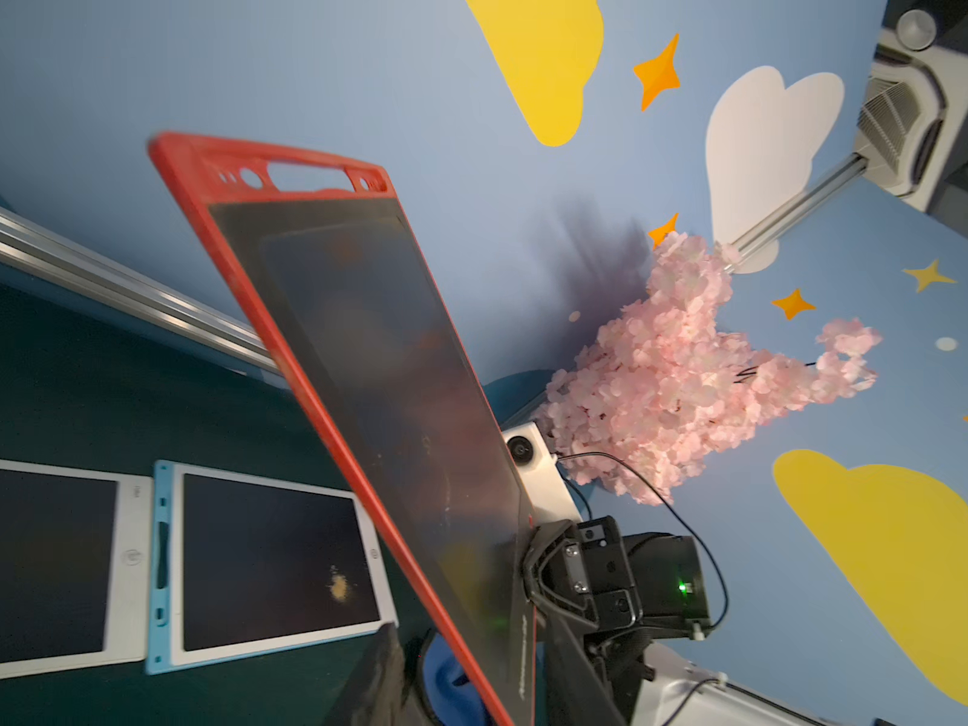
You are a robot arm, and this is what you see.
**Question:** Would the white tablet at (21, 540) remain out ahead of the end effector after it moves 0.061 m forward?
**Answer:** Yes

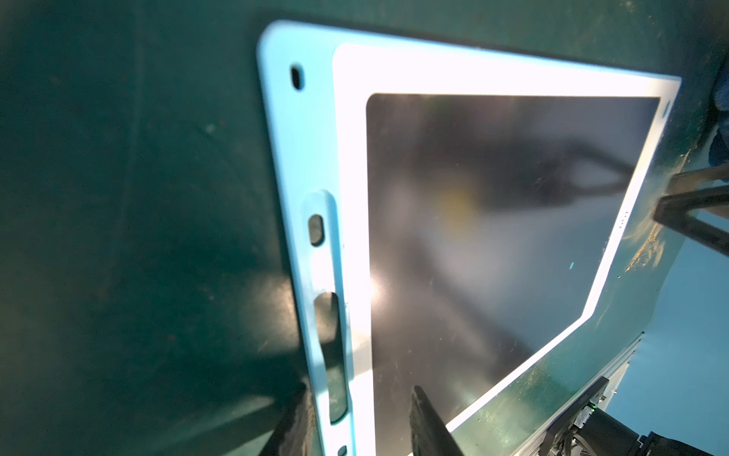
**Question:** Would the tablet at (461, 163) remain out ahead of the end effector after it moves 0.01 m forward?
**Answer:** Yes

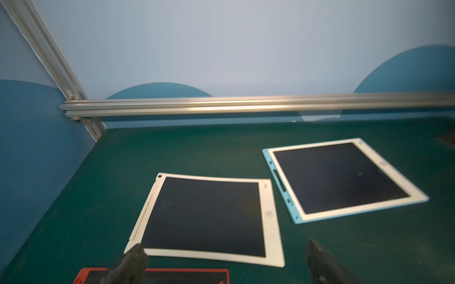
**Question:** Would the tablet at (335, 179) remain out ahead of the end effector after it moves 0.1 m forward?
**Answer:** Yes

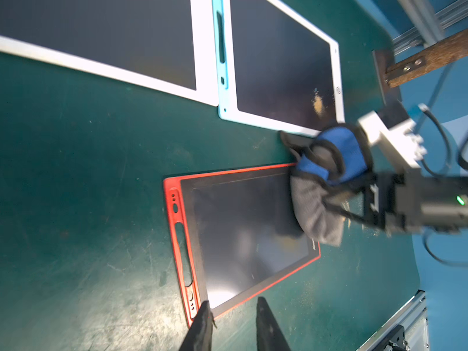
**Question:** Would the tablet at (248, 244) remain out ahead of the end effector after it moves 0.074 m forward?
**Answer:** Yes

